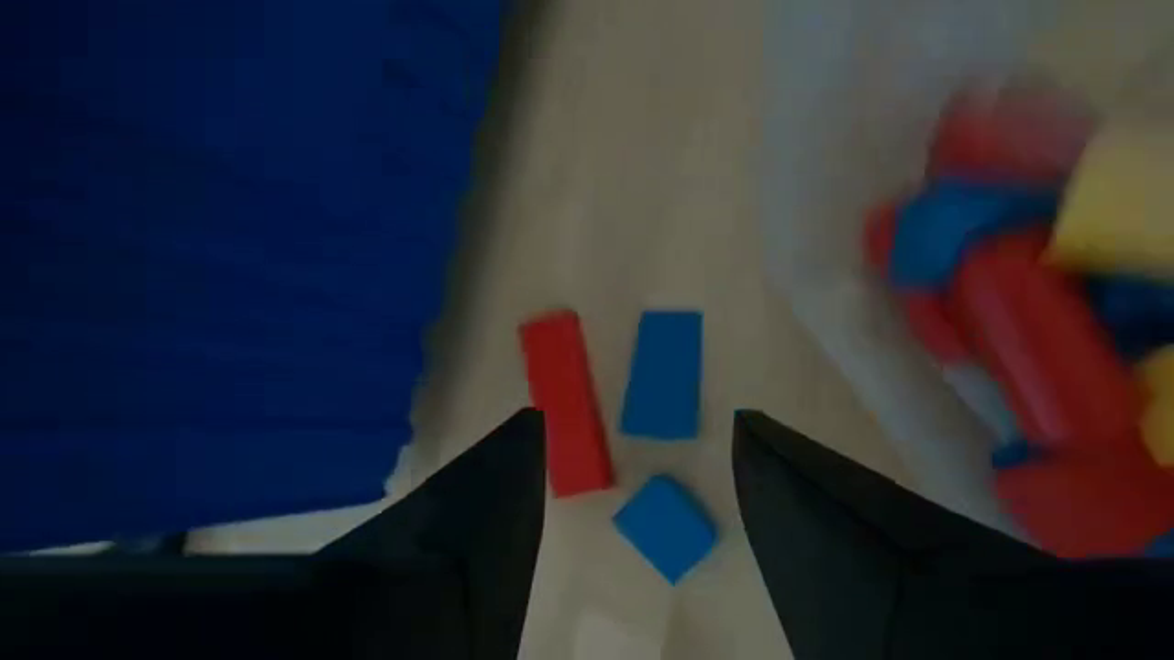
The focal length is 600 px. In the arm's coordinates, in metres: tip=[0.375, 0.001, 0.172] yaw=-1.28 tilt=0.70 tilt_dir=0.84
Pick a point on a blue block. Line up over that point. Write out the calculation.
Blue block: pixel (663, 521)
Where the gripper would land: (768, 458)
Error right in the image ≈ -0.043 m
Error up in the image ≈ -0.027 m
Image right, in the arm's axes = (cos(yaw), sin(yaw)) = (cos(-1.28), sin(-1.28)) = (0.287, -0.958)
Image up, in the arm's axes = (-sin(yaw), cos(yaw)) = (0.958, 0.287)
Move = error right * image right + error up * image up = -0.043 * (0.287, -0.958) + (-0.027) * (0.958, 0.287) = (-0.038, 0.033) m
New position = tip + move = (0.375, 0.001) + (-0.038, 0.033) = (0.337, 0.034) m
Distance to move = sqrt((-0.038)^2 + 0.033^2) = 0.050 m
Lined up already (within 0.02 m)? 0.050 >= 0.02, so no
